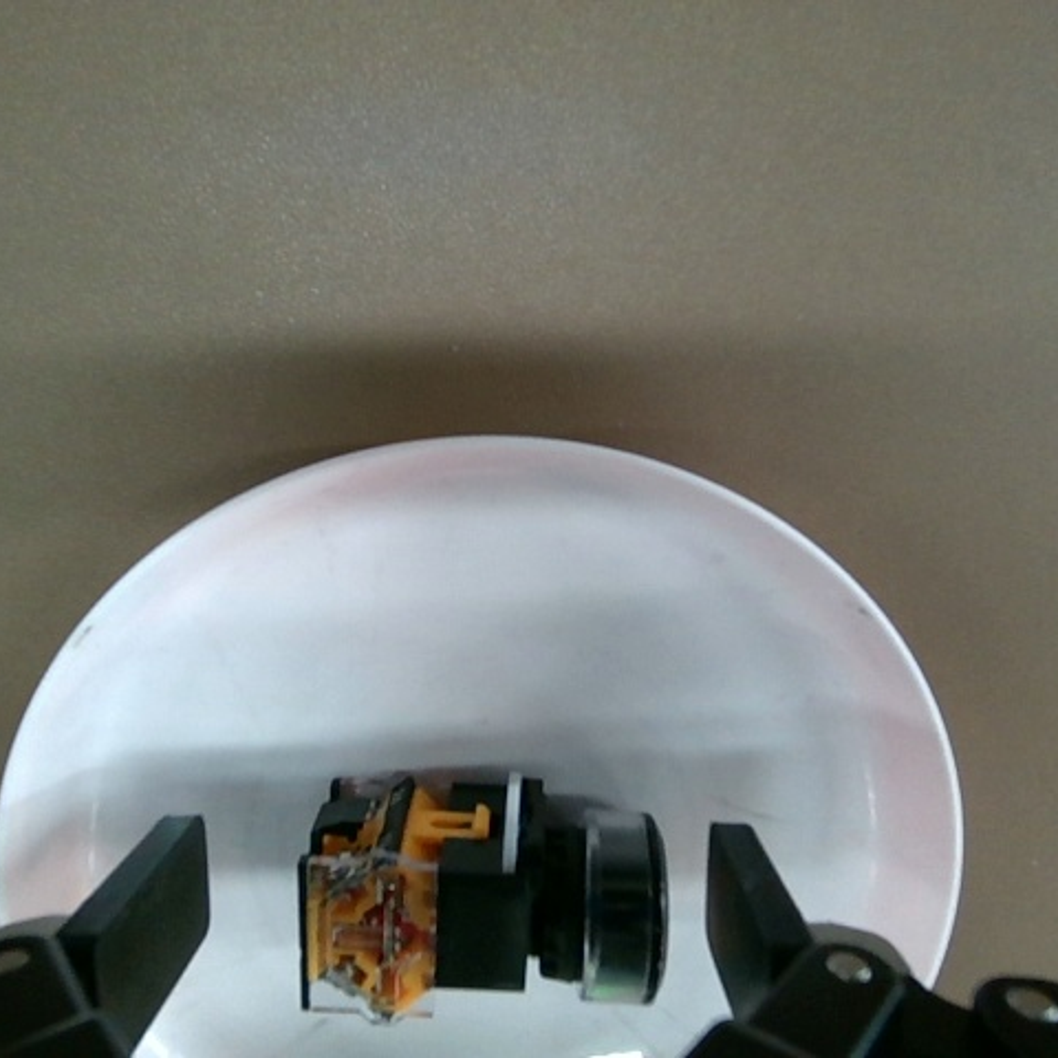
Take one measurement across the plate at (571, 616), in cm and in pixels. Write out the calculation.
Physical size ≈ 17.2 cm
Edge pixels: (14, 747), (948, 747)
Size in pixels = 948 - 14 = 934 px
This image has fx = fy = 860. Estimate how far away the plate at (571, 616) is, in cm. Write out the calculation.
Depth = focal length × physical size / size in pixels = 860 × 17.2 / 934 = 15.8 cm
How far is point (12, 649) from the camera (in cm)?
16.3
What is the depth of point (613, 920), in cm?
15.2
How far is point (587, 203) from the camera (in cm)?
14.8
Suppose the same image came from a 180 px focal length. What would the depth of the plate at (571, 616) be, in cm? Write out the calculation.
Depth = focal length × physical size / size in pixels = 180 × 17.2 / 934 = 3.3 cm
